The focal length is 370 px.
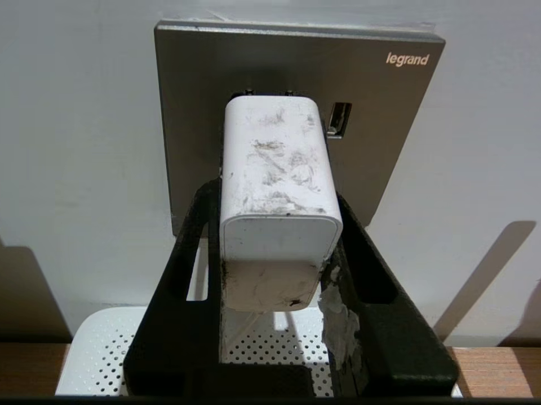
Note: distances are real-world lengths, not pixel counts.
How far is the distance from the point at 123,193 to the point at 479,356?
0.803 ft

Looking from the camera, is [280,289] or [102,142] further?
[102,142]

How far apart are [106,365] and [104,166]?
11.0 centimetres

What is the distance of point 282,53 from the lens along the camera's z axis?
4.34 inches

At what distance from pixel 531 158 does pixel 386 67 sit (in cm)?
8.3

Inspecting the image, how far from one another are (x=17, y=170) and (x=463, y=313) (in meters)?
0.25

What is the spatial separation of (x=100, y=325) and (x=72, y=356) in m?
0.02

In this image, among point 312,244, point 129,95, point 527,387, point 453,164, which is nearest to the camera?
point 312,244

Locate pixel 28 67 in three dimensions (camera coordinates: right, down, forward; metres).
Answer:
(-0.081, -0.045, 0.114)

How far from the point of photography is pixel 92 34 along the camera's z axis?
0.359 feet

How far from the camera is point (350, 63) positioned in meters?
0.12

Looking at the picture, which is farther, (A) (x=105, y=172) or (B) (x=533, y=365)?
(B) (x=533, y=365)

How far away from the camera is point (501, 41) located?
0.12 m

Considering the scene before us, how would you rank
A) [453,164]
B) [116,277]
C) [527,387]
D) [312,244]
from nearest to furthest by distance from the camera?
[312,244]
[453,164]
[116,277]
[527,387]

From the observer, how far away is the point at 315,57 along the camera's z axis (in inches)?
4.41

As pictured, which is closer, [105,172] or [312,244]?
[312,244]

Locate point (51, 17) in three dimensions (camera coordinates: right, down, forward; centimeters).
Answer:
(-6.7, -5.6, 10.5)

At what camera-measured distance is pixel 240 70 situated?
11.2cm

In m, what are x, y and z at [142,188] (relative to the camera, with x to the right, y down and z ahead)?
(-0.054, -0.006, 0.151)

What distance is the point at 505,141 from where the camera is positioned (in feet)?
0.49

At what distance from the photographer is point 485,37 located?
4.79 inches

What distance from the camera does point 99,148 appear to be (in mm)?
136

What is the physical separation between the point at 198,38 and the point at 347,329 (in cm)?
8.8
